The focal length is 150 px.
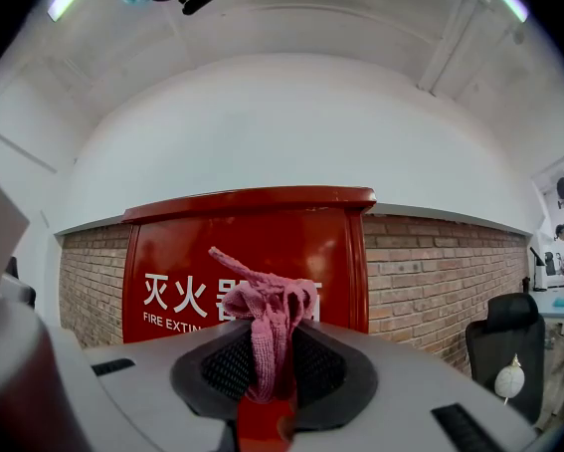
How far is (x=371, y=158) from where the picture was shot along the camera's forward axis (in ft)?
1.88

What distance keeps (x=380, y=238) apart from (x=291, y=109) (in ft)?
2.48

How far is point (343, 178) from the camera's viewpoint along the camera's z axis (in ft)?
1.77

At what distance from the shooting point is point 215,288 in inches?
5.53

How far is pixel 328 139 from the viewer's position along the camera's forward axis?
608 millimetres

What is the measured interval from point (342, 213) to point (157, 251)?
23.2 cm

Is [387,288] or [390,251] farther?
[390,251]

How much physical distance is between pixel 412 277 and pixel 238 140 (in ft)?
3.23

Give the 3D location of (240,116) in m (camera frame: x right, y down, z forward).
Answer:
(-0.205, -0.558, 0.679)

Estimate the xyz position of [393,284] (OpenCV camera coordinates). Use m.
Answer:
(0.478, 0.235, 0.531)

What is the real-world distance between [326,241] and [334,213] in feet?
0.10

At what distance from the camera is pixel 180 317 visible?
133 millimetres

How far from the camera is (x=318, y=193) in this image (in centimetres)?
15.3

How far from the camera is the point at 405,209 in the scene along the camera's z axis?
1.742 feet

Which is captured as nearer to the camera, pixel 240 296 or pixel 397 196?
pixel 240 296

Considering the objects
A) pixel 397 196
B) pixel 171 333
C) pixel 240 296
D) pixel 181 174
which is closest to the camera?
pixel 240 296

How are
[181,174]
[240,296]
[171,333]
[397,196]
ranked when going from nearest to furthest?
[240,296] → [171,333] → [397,196] → [181,174]

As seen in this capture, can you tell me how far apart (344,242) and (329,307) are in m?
0.06

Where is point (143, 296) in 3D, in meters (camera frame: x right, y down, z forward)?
(-0.188, 0.090, 0.146)

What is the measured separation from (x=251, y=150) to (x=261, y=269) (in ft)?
1.92

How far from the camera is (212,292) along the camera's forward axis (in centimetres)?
14.0

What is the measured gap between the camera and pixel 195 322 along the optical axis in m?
0.13

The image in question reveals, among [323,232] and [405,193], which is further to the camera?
[405,193]
